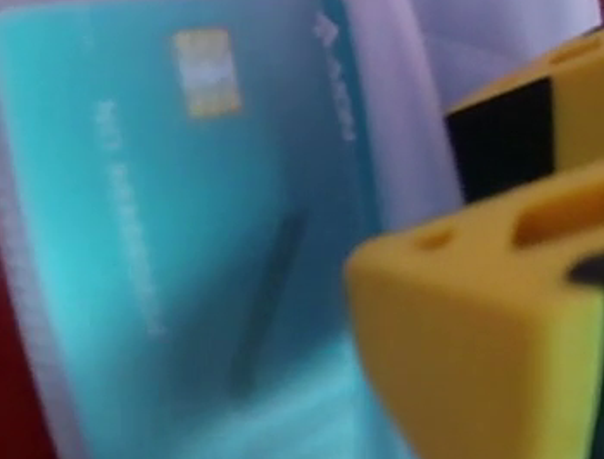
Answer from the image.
**Question:** Between the spot at pixel (x=380, y=351) and the spot at pixel (x=337, y=389), what's the distance (inches)? Digits only.
**Answer:** 1.1

**Question:** Depth check: which is nearer the camera, the spot at pixel (x=573, y=30) or the spot at pixel (x=190, y=144)?
**Answer:** spot at pixel (x=190, y=144)

**Question:** Work out how far the spot at pixel (x=589, y=95) is from the teal-blue card at (x=201, y=316). [inches] Digits only.
**Answer:** 2.6

**Question:** How far from the camera would you say the teal-blue card at (x=201, y=316) is (inches)? Digits only.
**Answer:** 3.6

**Question:** Is the spot at pixel (x=380, y=351) more remote from the camera than the spot at pixel (x=589, y=95)? Reply YES or NO.
**Answer:** NO

**Question:** How far back from the lens is the spot at pixel (x=56, y=433) (inches)? Digits only.
**Answer:** 3.3

**Question:** Range to the spot at pixel (x=26, y=257) (inches)? Digits only.
**Answer:** 3.1

**Question:** From where this photo was taken, how far away is the spot at pixel (x=337, y=389) (inches)? Digits only.
**Answer:** 4.1

